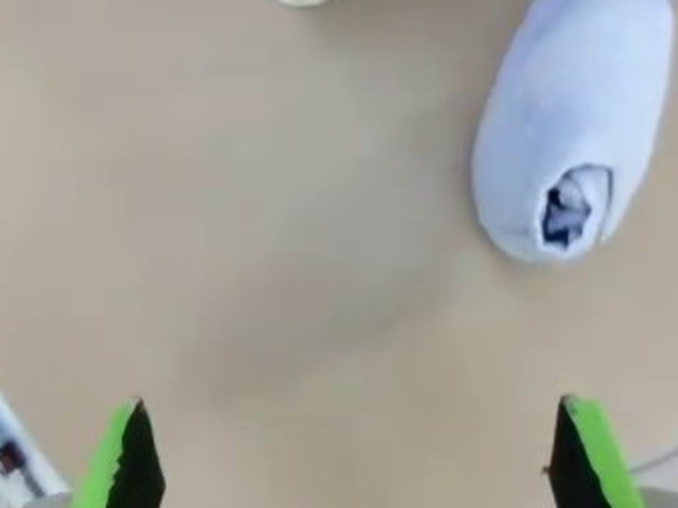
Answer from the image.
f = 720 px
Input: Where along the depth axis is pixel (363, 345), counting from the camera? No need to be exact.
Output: 0.42 metres
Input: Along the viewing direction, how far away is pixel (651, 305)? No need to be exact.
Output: 0.42 metres
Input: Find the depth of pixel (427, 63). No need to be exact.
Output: 0.42 metres
